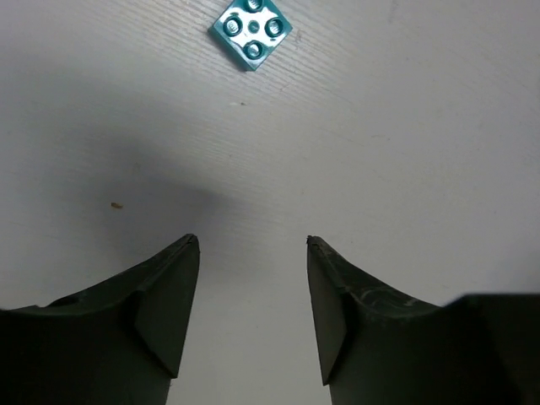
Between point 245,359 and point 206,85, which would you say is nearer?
point 206,85

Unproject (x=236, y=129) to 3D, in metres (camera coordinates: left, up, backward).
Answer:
(0.017, 0.048, -0.209)

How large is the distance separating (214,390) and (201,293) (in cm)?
10.7

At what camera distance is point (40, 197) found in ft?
0.64

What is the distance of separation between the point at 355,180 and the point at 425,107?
0.07 meters

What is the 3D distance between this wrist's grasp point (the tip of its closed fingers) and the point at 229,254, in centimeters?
9.7

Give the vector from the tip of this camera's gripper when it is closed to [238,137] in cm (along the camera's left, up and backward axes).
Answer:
(1.1, 6.0, -6.2)

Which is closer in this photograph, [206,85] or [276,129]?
[206,85]

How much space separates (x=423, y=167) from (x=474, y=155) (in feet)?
0.16

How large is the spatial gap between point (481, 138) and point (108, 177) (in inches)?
10.99

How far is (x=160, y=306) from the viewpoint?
9.7 cm

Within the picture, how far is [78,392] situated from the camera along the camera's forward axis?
0.200ft

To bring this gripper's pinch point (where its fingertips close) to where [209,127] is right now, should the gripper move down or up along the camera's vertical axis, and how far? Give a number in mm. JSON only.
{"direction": "up", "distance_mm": 65}

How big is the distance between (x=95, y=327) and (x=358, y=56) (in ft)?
0.70

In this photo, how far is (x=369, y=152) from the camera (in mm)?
241

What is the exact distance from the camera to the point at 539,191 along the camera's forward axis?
305 mm

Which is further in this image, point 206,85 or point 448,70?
point 448,70

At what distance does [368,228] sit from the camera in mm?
267

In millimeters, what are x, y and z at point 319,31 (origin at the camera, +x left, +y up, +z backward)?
(-34, 106, -200)

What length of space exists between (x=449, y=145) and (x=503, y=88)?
58 mm

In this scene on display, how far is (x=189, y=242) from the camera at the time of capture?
0.431 feet

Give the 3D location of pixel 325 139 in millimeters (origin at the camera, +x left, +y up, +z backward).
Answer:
(-42, 45, -228)

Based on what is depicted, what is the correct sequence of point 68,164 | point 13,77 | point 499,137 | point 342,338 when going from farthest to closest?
point 499,137, point 68,164, point 13,77, point 342,338

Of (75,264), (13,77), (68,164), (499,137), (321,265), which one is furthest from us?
(499,137)

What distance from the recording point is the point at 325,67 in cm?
20.9

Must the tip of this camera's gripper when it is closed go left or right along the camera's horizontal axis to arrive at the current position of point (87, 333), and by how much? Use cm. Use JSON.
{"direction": "left", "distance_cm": 2.6}

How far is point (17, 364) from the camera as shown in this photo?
0.05 m
